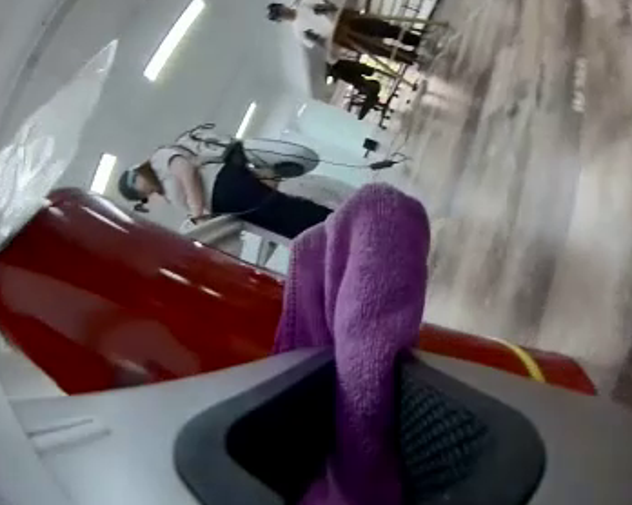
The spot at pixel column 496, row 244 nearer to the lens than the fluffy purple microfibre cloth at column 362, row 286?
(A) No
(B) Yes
(A)
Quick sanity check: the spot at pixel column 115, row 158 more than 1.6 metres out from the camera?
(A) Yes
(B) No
(A)
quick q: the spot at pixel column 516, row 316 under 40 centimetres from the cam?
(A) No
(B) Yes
(B)
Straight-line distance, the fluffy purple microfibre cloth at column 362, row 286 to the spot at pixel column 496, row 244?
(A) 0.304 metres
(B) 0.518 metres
(A)
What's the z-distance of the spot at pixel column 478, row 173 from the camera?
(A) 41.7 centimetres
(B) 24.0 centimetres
(A)
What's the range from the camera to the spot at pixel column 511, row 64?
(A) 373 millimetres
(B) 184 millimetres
(A)
